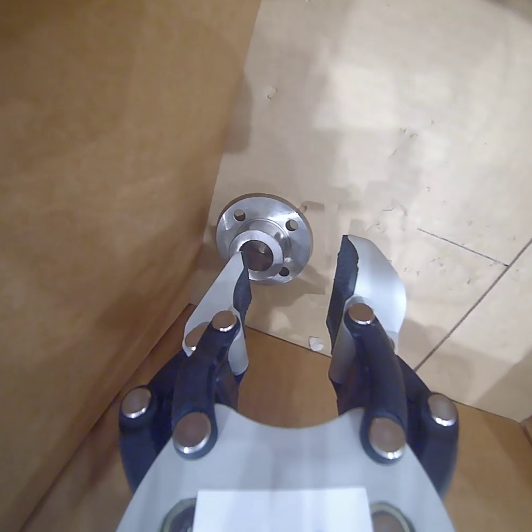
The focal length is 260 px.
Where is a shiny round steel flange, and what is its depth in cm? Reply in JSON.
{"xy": [263, 226], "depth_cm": 13.9}
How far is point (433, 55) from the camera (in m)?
0.107
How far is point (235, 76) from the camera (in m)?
0.113
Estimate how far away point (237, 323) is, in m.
0.086
